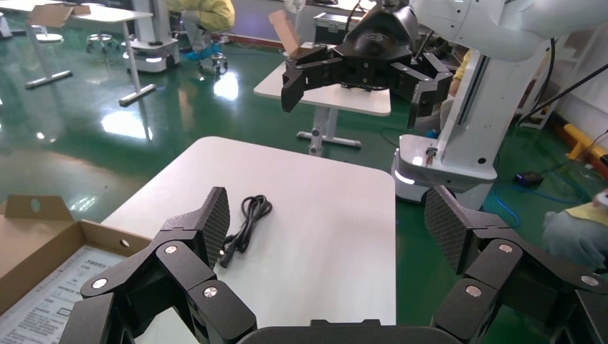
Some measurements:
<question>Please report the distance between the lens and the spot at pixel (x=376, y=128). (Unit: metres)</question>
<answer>Roughly 2.98 meters</answer>
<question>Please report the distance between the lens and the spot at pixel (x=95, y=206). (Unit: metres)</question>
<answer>Roughly 1.70 meters</answer>
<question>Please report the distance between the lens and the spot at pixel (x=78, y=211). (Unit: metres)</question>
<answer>Roughly 1.66 meters</answer>
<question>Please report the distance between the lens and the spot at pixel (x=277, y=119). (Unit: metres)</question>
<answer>Roughly 2.80 meters</answer>
